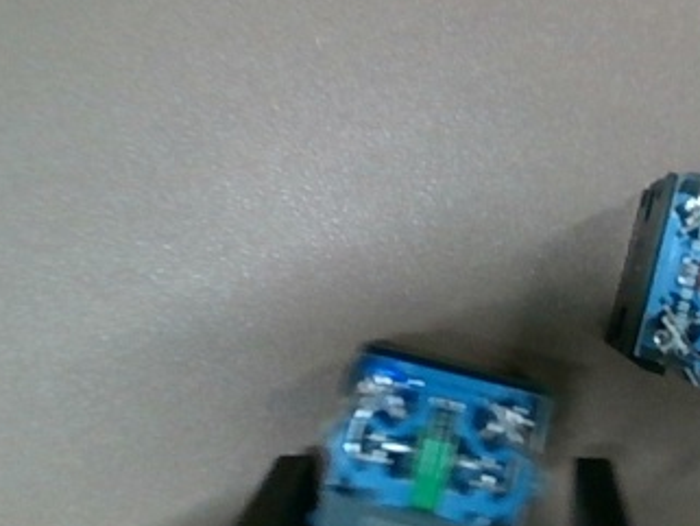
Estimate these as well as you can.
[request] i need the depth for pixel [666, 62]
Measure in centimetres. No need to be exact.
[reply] 17 cm
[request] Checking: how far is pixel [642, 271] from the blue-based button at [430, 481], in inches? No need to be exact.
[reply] 2 in
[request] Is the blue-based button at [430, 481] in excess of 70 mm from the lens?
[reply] yes
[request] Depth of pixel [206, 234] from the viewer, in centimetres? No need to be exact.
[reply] 18 cm
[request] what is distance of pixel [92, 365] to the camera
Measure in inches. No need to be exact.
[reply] 7 in
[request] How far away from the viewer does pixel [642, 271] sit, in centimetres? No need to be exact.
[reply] 15 cm
